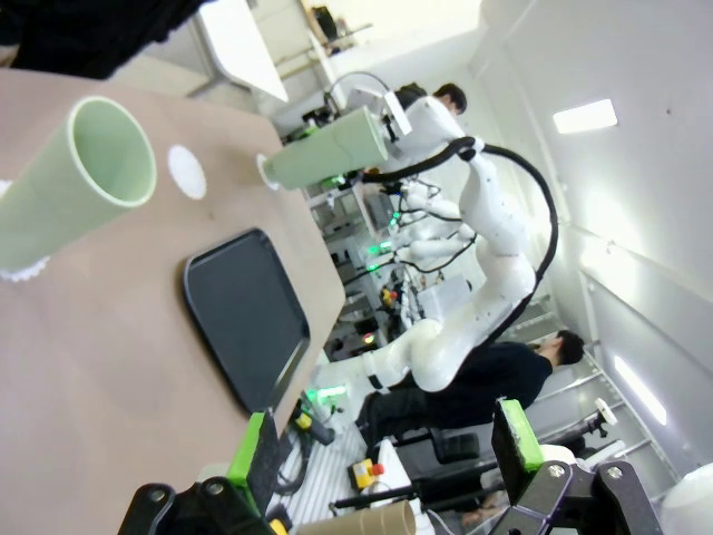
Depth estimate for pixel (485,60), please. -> 4.38 m
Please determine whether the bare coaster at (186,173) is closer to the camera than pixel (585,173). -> yep
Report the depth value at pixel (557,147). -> 3.68 m
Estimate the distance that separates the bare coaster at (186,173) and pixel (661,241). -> 3.35 m
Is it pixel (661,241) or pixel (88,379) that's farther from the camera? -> pixel (661,241)
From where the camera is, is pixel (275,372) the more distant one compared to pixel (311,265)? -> nope
